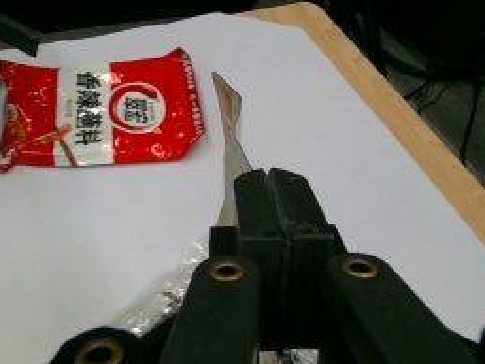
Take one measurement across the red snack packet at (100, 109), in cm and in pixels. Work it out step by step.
Physical size ≈ 20.4 cm
Edge pixels: (5, 116), (199, 103)
Size in pixels = √((199 - 5)² + (116 - 103)²) = 194 px
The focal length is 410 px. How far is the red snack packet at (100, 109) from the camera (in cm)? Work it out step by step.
Depth = focal length × physical size / size in pixels = 410 × 20.4 / 194 = 43.1 cm
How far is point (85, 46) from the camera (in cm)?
52.6
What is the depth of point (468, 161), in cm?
142.5
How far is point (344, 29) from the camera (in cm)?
166.1
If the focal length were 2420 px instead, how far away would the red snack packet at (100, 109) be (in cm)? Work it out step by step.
Depth = focal length × physical size / size in pixels = 2420 × 20.4 / 194 = 254.5 cm
